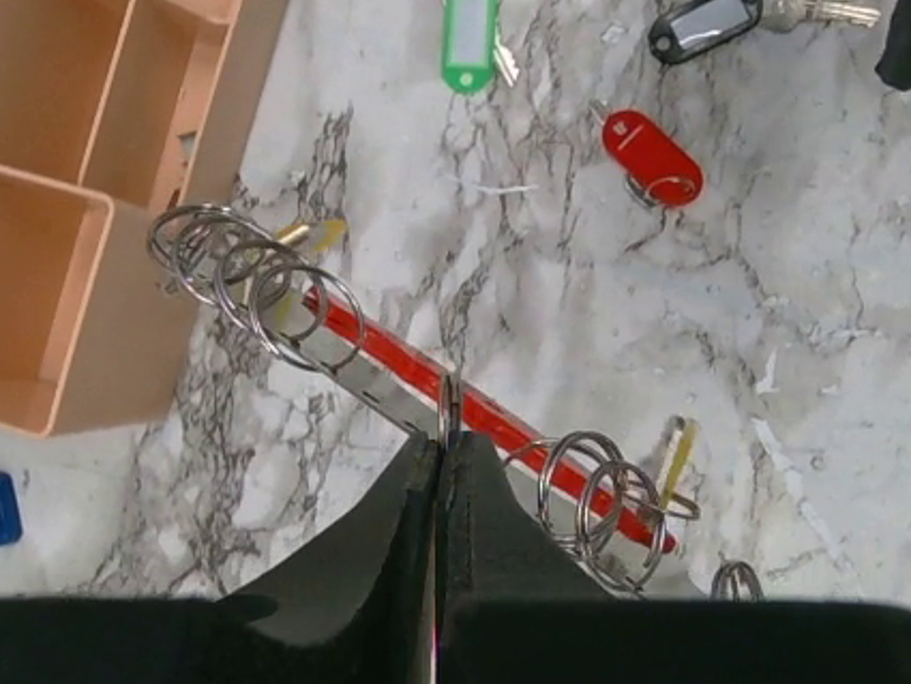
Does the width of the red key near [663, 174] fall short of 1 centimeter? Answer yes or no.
No
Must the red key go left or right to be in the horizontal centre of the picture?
Left
